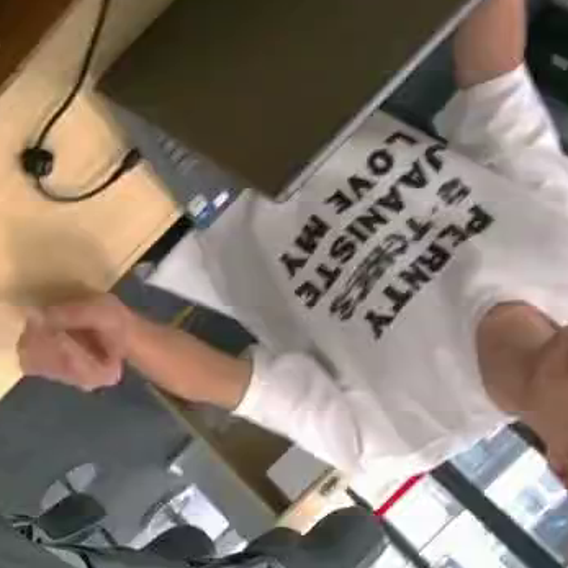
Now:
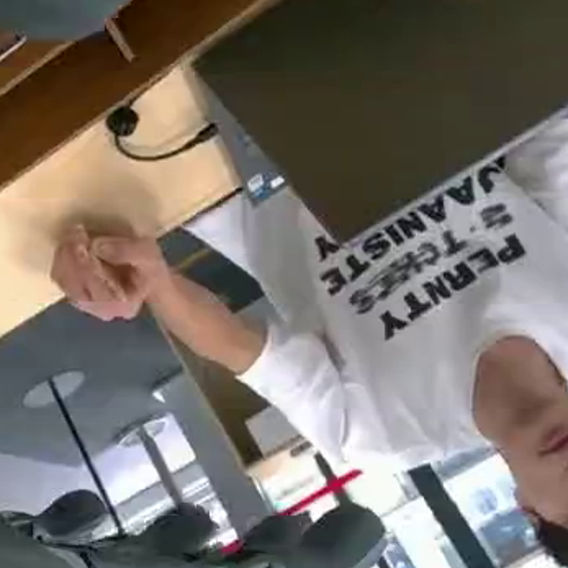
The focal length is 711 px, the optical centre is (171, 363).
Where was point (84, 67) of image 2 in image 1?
out of view
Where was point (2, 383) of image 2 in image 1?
[16, 493]
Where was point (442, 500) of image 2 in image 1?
[488, 508]
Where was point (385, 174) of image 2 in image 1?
[304, 119]
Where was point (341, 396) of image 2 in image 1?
[345, 408]
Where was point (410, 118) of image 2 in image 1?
[317, 62]
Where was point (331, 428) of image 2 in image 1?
[342, 441]
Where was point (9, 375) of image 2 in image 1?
[19, 482]
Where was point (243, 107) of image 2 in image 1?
[149, 108]
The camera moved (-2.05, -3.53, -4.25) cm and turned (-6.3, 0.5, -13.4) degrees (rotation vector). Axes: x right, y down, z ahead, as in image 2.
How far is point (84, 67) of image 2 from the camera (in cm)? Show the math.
Match in image 1: out of view, so can't triangulate
Depth by eye ≈ 31.9 cm
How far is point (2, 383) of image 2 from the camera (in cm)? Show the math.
Match in image 1: (16, 493)
Lens distortion: small
With the camera's turn undone = (16, 493) rotated by (6.3, -0.5, 13.4) degrees = (-5, 375)
Parallax in y = 375 - 383 = -8 px, too small to triangulate
Depth by eye ≈ 264.8 cm
